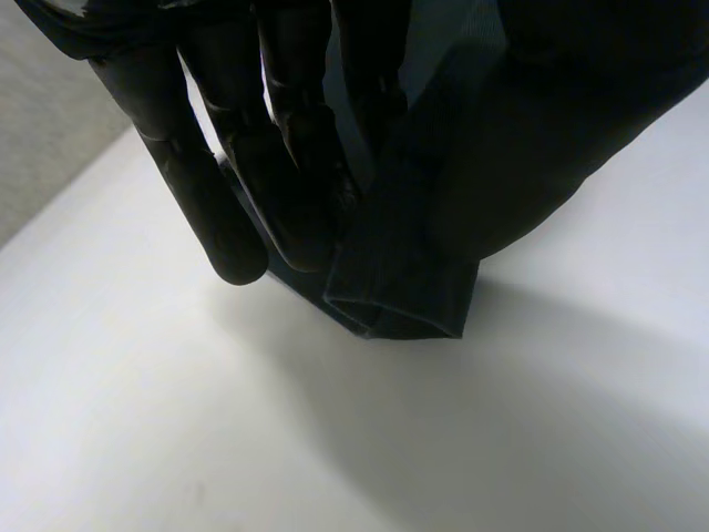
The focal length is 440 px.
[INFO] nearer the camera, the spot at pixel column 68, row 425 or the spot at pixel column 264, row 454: the spot at pixel column 264, row 454
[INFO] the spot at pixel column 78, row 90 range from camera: 0.562 m
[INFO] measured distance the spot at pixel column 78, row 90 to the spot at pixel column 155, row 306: 0.477 m
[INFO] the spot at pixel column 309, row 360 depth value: 0.170 m
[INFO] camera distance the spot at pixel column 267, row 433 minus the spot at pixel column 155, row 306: -0.088 m
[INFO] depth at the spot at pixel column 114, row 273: 0.301 m
